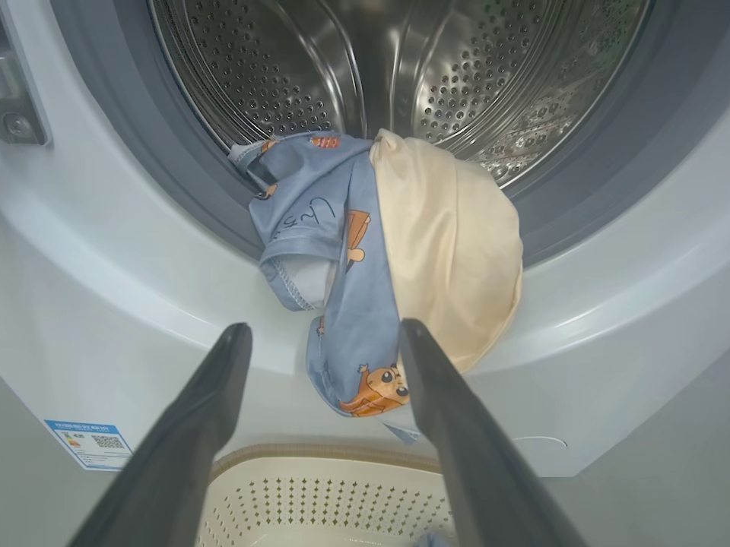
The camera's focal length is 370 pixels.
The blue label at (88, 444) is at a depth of 34.2 cm.
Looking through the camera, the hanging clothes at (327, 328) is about 23.2 cm away.
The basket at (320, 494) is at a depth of 36.9 cm.
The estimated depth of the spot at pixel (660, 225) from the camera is 24.9 cm.
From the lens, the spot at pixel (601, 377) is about 32.8 cm away.
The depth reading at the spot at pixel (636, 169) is 22.0 cm.
